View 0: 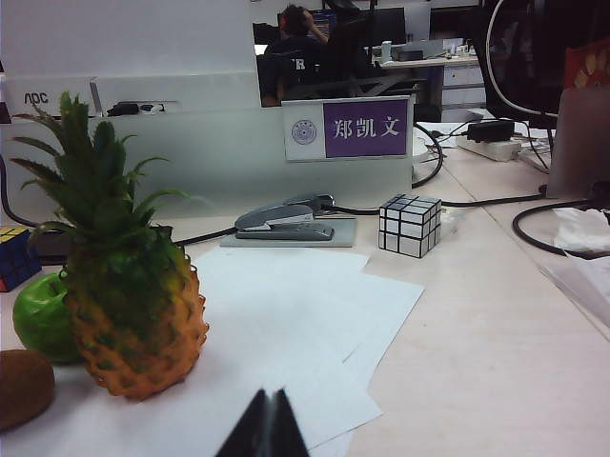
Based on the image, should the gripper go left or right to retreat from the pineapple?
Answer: Right
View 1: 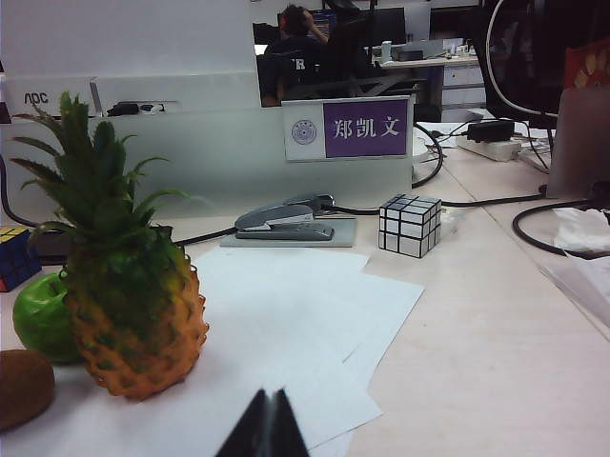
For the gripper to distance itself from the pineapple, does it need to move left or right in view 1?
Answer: Right
